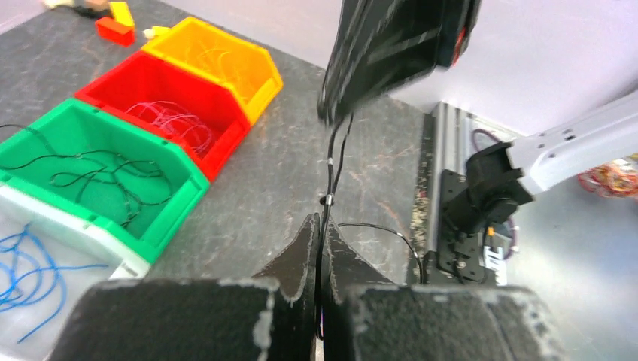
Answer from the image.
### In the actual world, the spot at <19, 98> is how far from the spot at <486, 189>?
648 millimeters

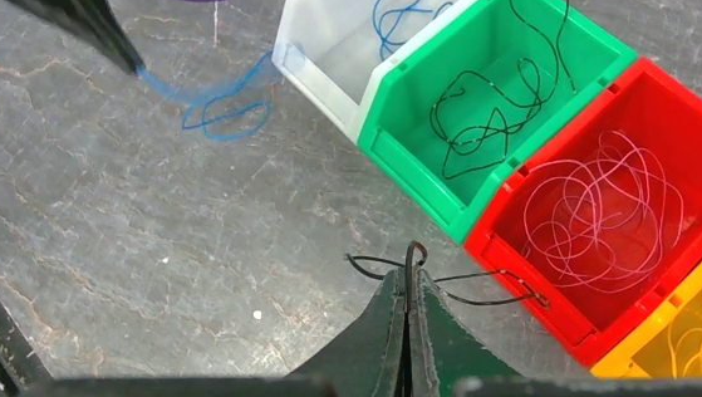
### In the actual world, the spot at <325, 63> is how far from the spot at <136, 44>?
206 millimeters

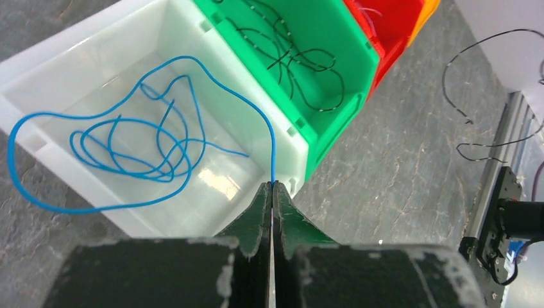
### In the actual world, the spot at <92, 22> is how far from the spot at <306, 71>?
208 millimeters

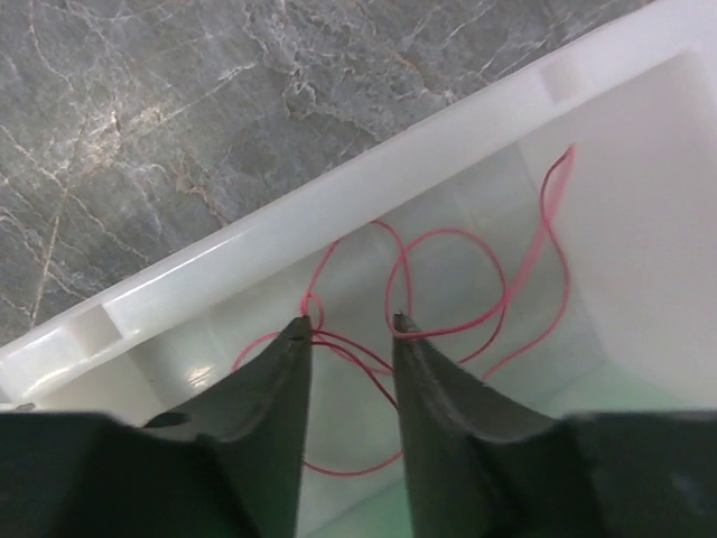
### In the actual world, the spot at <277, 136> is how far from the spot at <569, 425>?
137 millimeters

